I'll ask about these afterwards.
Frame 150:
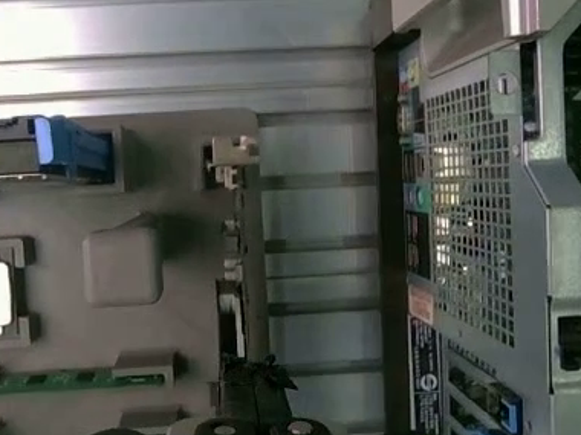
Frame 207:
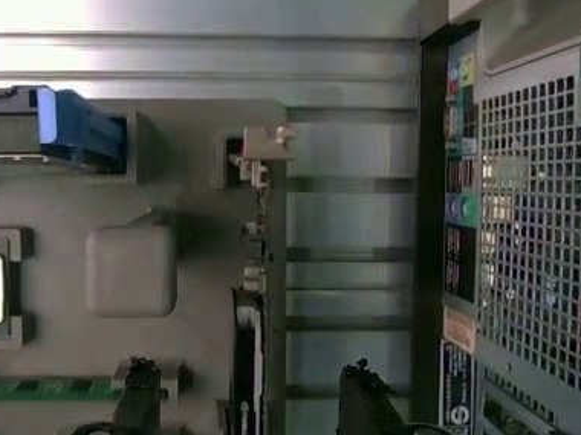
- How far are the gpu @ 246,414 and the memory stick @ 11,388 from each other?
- Approximately 136 millimetres
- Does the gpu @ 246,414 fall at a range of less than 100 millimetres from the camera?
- No
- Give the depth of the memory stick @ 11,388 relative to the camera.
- Approximately 308 millimetres
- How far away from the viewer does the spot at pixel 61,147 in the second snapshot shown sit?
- Approximately 187 millimetres
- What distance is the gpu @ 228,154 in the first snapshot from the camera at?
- Approximately 248 millimetres
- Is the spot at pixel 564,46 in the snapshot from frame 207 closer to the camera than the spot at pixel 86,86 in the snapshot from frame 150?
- Yes
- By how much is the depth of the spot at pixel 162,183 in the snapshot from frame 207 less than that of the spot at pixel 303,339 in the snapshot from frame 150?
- 59 millimetres
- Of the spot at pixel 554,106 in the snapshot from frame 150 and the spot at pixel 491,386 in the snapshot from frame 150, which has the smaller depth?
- The spot at pixel 554,106 in the snapshot from frame 150
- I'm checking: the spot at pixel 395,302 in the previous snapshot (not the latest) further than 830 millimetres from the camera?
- No
